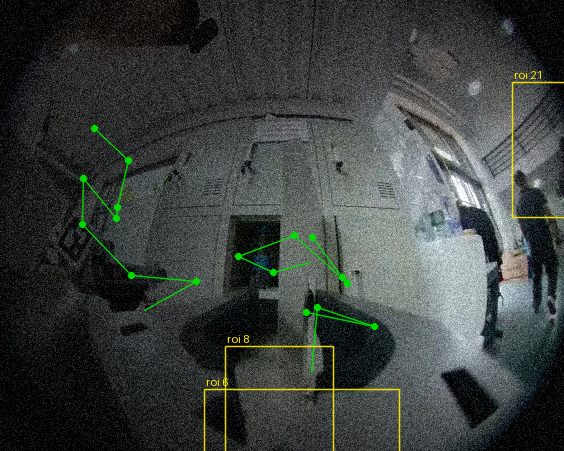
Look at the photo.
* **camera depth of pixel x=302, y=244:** 110 mm
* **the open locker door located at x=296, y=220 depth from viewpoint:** 115 mm
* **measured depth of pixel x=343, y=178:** 397 mm
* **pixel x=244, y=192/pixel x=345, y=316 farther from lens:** pixel x=244, y=192
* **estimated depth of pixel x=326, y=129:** 480 mm
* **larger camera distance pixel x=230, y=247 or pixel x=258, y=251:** pixel x=258, y=251
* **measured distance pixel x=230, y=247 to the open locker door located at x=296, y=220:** 292 mm
